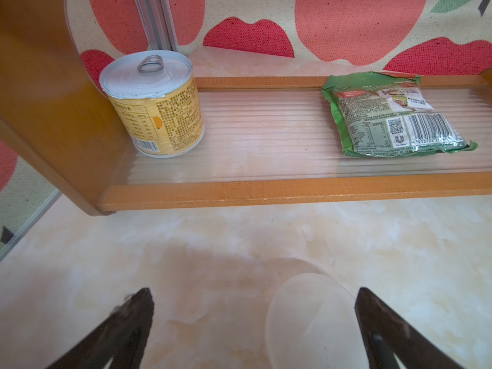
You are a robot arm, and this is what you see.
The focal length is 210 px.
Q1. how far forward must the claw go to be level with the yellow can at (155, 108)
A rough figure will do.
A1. 112 mm

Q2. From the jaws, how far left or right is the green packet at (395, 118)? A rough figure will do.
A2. right: 139 mm

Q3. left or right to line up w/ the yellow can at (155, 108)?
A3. left

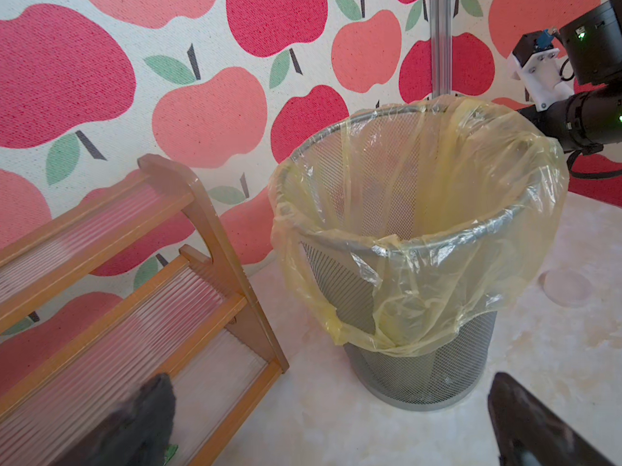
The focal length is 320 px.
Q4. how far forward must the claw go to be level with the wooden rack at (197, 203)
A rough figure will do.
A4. 195 mm

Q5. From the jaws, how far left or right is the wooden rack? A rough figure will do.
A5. left: 121 mm

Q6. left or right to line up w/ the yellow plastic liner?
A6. right

